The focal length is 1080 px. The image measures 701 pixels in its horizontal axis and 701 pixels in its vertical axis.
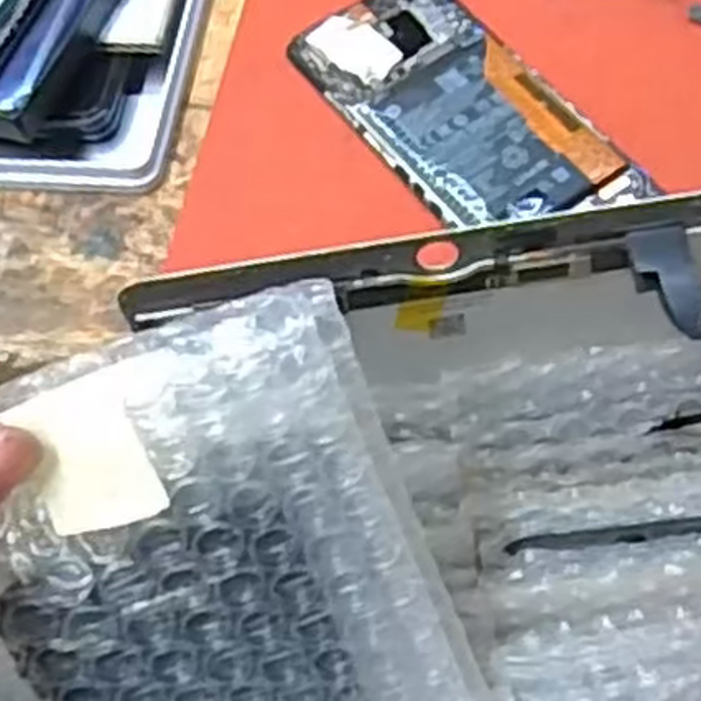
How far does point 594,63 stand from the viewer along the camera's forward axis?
0.432 m

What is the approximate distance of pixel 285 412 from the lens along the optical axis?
22.6 centimetres

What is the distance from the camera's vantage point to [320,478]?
0.233 meters

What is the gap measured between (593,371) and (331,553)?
11.7 centimetres

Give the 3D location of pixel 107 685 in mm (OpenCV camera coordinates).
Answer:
(-52, 72, 247)

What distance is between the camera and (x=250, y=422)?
0.741ft

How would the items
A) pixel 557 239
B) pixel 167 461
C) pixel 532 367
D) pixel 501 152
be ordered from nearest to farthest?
pixel 167 461 → pixel 557 239 → pixel 532 367 → pixel 501 152

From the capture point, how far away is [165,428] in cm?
22.4

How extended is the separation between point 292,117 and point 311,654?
240 mm

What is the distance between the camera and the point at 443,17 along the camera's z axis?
441mm

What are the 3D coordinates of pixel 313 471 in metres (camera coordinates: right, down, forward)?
(-0.007, 0.025, 0.232)

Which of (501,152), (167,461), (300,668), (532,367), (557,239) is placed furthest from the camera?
(501,152)

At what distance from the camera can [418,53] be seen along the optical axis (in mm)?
433

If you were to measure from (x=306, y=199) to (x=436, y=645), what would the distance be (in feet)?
0.669

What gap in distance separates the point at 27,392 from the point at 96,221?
21.3 centimetres

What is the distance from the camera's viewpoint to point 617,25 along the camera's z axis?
439 millimetres

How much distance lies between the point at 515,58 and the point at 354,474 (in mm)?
248

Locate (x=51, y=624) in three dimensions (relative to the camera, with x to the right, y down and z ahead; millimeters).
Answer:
(-61, 56, 237)

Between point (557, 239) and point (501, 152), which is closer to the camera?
point (557, 239)

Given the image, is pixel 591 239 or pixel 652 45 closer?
pixel 591 239

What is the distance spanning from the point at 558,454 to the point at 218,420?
5.19 inches

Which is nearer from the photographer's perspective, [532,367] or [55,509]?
[55,509]

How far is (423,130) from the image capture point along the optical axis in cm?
41.4
